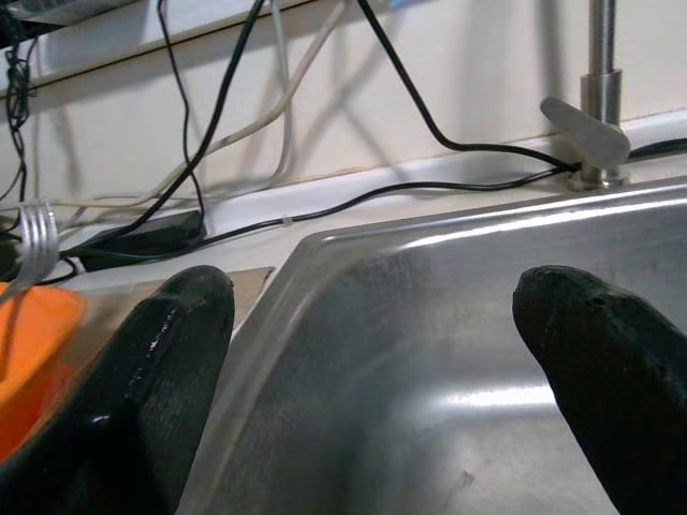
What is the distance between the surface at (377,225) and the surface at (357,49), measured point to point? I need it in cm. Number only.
16.8
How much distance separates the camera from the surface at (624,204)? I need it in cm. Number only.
32.6
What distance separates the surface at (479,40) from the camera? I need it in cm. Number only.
38.6
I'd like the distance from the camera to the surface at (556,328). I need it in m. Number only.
0.084
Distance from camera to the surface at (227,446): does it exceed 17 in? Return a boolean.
False
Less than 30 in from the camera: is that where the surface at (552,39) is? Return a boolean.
True
